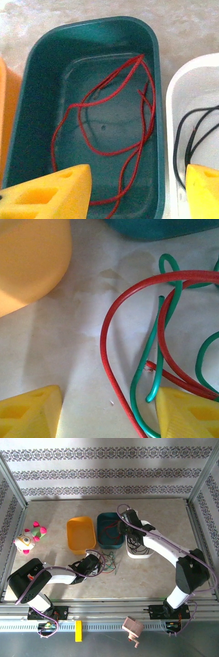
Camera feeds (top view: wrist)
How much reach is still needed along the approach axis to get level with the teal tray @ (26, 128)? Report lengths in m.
Roughly 0.123 meters.

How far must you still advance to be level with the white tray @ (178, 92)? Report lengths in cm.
Around 12.5 centimeters forward.

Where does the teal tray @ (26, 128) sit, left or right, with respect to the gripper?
Easy: left.

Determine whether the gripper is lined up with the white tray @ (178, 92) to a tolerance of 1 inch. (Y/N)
N

